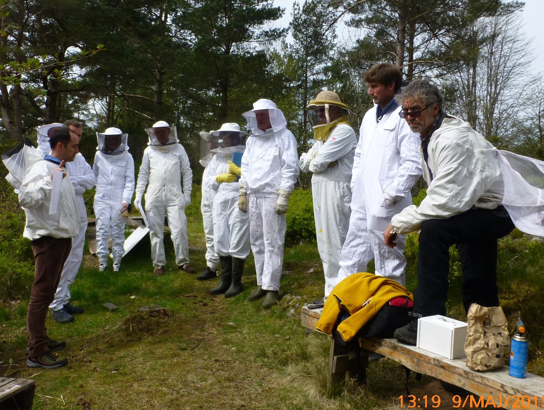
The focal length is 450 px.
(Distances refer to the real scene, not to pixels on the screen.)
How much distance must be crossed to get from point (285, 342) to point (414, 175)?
2091 mm

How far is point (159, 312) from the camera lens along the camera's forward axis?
5.34 m

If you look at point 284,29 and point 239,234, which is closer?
point 239,234

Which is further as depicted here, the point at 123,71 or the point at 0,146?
the point at 123,71

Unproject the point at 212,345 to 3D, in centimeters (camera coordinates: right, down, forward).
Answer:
(-60, 142, 453)

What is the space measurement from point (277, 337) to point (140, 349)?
4.50 feet

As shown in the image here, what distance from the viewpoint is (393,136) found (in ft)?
12.7

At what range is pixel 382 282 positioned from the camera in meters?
3.15

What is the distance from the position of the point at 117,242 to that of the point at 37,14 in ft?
35.2

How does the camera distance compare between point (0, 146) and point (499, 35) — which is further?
point (499, 35)

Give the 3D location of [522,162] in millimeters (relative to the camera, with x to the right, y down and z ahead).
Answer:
(1673, -280, 3008)

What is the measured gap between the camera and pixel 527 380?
90.6 inches

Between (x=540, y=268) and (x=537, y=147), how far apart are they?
3.11 m

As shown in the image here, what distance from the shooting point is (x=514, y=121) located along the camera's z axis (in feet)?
45.4

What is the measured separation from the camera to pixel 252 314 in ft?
17.9

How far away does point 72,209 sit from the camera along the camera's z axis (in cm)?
437

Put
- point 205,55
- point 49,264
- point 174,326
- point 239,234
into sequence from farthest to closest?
point 205,55
point 239,234
point 174,326
point 49,264

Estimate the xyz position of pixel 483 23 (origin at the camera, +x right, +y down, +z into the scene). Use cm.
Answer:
(659, -565, 1405)

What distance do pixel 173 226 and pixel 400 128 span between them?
494cm

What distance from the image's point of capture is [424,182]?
13.0 m

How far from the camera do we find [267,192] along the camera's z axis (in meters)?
5.61

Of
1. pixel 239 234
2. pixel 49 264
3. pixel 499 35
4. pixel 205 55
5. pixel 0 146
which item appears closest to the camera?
pixel 49 264

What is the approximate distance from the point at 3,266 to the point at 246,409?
454 centimetres
